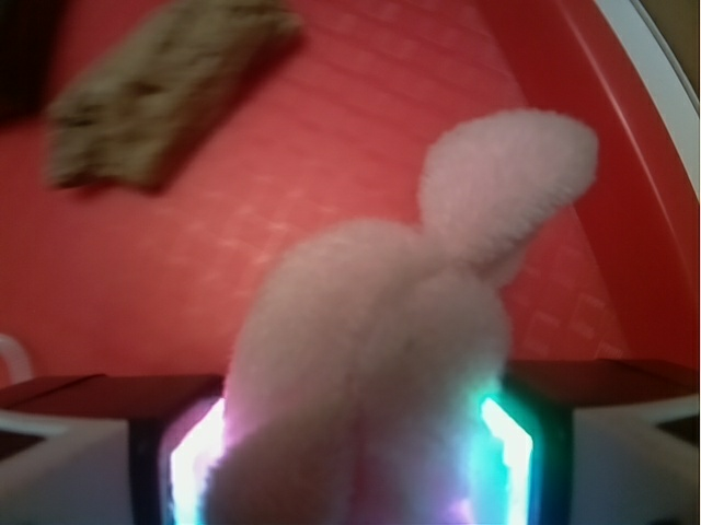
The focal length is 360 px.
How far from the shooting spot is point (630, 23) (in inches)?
3.82

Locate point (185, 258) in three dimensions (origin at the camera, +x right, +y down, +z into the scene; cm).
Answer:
(-3.1, -0.2, 7.6)

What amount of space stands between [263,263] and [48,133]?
59 mm

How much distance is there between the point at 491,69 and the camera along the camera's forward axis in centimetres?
8.5

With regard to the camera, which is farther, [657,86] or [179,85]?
[657,86]

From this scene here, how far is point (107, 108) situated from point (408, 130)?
62 mm

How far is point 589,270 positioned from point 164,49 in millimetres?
102

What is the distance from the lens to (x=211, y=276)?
0.076m

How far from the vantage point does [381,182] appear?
3.12 inches

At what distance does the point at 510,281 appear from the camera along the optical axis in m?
0.080

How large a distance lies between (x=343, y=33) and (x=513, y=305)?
7.6 cm

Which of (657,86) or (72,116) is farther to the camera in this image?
(657,86)

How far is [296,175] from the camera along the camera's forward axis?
7.9 centimetres

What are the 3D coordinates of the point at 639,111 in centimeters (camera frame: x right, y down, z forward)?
(6.2, -3.2, 6.7)

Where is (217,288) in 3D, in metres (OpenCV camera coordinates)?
(-0.024, 0.004, 0.076)

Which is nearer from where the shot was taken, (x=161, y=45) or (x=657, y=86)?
(x=161, y=45)

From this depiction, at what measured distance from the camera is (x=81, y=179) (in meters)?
0.070

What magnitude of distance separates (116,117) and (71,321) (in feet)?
0.143

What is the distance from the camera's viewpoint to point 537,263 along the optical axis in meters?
0.080

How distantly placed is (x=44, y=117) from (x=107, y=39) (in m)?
0.025

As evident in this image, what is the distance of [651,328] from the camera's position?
0.073 meters
